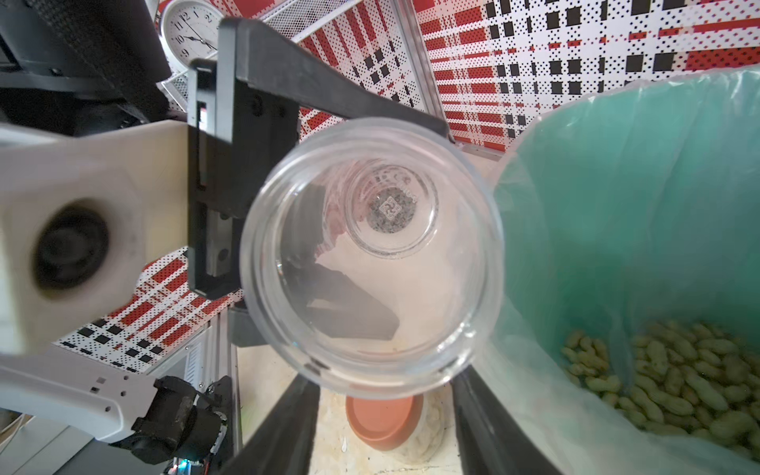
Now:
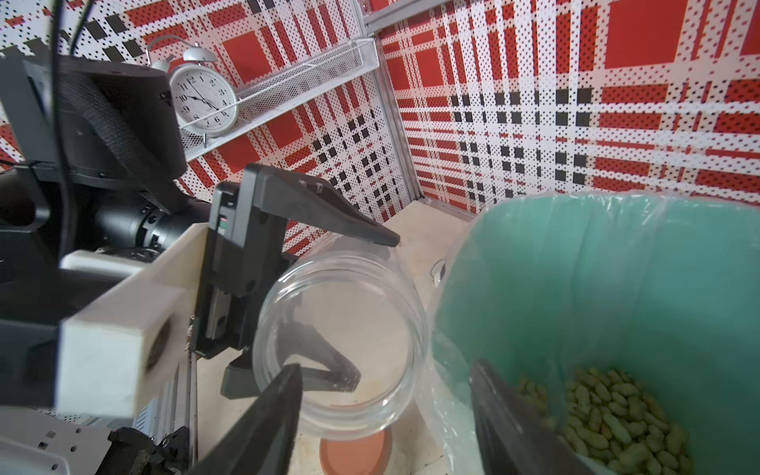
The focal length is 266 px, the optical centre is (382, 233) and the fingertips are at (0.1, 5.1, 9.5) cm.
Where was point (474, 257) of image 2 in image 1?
[522, 180]
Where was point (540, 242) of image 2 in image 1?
[617, 153]
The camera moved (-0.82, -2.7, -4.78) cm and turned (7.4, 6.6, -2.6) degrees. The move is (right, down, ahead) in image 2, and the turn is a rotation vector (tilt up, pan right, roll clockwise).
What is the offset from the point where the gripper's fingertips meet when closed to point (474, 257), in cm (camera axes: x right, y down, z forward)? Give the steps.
Same point in image 1: (522, 180)
Lens distortion: small, but non-square pixels can throw off triangulation
Depth by eye ≈ 26.1 cm
Right of the camera ≈ 9.0 cm
Down from the camera ≈ 2.1 cm
Offset = (right, down, depth) − fingertips = (9.0, 2.1, 26.1) − (0.1, 5.1, 9.5) = (8.9, -3.0, 16.6) cm
Would closing now pinch that exact spot? no
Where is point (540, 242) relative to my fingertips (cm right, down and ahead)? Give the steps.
Same point in image 1: (617, 153)
Lens distortion: small, but non-square pixels can throw off triangulation
Depth by eye ≈ 29.3 cm
Right of the camera = (x − centre x) × depth ÷ focal length = (540 − 382) × 29.3 ÷ 266 = 17.4 cm
Down from the camera = (y − centre y) × depth ÷ focal length = (242 − 233) × 29.3 ÷ 266 = 1.0 cm
Offset = (right, down, depth) − fingertips = (17.4, 1.0, 29.3) − (0.1, 5.1, 9.5) = (17.3, -4.1, 19.8) cm
Would closing now pinch that exact spot? no
